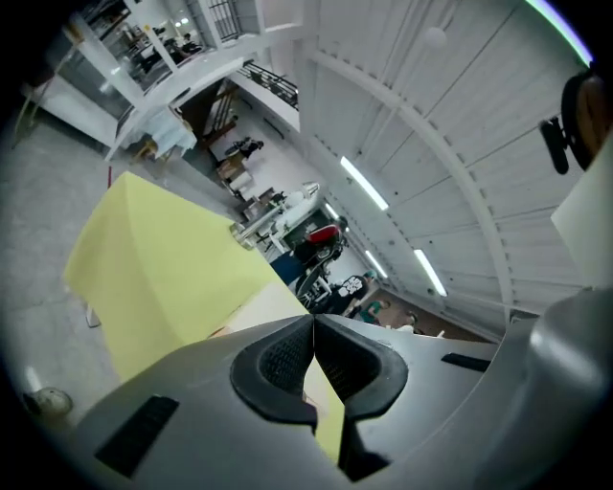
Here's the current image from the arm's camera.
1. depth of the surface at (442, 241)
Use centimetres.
209.4 cm
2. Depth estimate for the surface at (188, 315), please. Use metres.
0.174 m
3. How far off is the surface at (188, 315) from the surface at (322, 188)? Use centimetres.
493.3 cm
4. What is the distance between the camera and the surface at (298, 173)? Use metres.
4.360 m
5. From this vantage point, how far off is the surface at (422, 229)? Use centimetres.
237.0 cm
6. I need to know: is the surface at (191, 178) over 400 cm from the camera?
No
